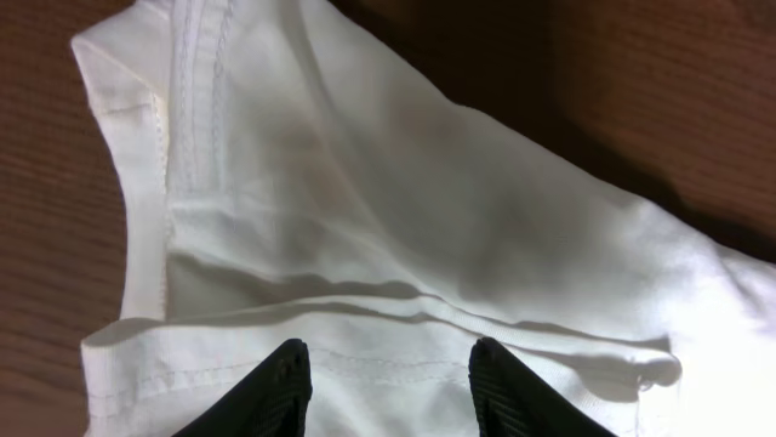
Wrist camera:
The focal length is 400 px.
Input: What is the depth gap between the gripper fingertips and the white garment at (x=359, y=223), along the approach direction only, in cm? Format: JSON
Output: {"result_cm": 4.1}
